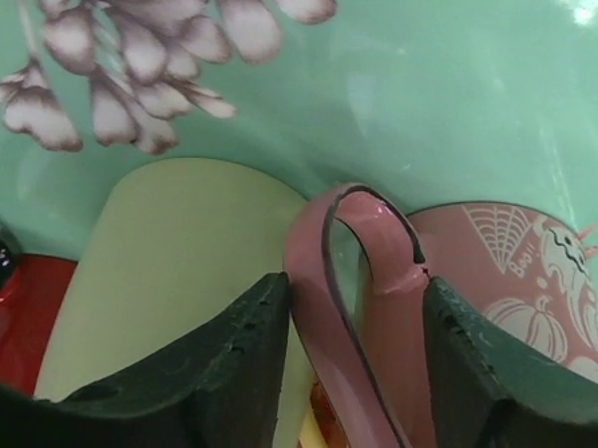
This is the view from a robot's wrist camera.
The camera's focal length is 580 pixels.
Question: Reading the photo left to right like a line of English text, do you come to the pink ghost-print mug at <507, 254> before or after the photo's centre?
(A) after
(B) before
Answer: A

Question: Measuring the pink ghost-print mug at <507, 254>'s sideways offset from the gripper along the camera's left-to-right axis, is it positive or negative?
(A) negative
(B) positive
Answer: B

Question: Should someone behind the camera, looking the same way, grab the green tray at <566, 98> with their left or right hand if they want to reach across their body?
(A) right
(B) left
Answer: B

